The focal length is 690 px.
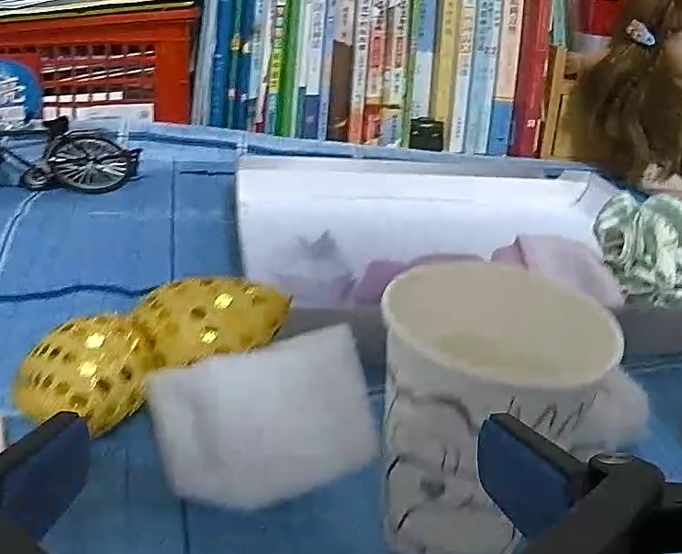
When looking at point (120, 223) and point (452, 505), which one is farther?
point (120, 223)

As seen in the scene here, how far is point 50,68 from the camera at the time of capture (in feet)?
1.75

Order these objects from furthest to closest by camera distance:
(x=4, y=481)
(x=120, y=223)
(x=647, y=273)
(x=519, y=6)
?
1. (x=519, y=6)
2. (x=120, y=223)
3. (x=647, y=273)
4. (x=4, y=481)

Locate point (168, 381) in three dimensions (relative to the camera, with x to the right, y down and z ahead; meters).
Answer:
(-0.056, 0.034, 0.217)

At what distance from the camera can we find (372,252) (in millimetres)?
433

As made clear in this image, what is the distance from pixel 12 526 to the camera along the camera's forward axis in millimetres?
73

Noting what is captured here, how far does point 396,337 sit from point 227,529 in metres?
0.10

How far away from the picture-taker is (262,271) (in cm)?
33.1

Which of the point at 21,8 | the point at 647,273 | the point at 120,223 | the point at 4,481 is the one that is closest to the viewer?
the point at 4,481

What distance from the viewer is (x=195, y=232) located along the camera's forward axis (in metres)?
0.43

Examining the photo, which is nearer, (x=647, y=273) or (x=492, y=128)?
(x=647, y=273)

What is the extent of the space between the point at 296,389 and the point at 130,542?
8.1cm

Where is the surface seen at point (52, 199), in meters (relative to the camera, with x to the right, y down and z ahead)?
(-0.211, -0.057, 0.469)

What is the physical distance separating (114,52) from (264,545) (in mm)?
462

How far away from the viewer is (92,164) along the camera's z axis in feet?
1.70

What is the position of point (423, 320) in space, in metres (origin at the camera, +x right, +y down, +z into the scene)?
(0.027, 0.014, 0.222)

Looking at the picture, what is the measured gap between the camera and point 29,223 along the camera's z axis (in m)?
0.42

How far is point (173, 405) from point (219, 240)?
0.23m

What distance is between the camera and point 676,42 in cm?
58.1

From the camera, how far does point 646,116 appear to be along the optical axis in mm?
604

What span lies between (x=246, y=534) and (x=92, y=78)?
1.488 feet

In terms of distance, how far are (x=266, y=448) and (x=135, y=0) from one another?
0.44 meters

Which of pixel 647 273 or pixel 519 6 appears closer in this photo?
pixel 647 273
